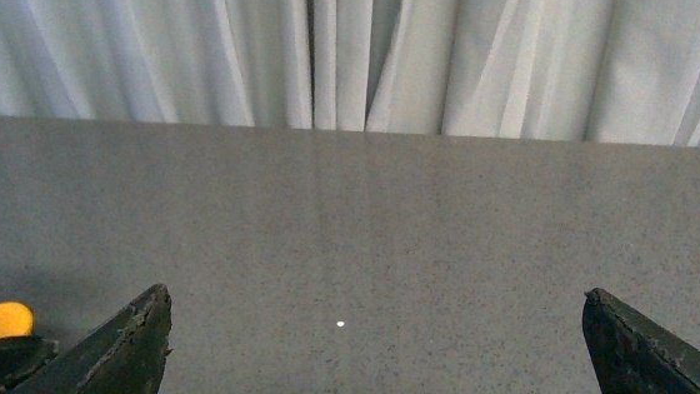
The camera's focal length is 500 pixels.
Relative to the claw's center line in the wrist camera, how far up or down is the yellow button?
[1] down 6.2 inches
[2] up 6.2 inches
[1] down 6.2 inches

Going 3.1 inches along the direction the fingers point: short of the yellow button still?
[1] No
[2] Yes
[2] Yes

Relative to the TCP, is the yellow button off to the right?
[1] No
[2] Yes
[1] No

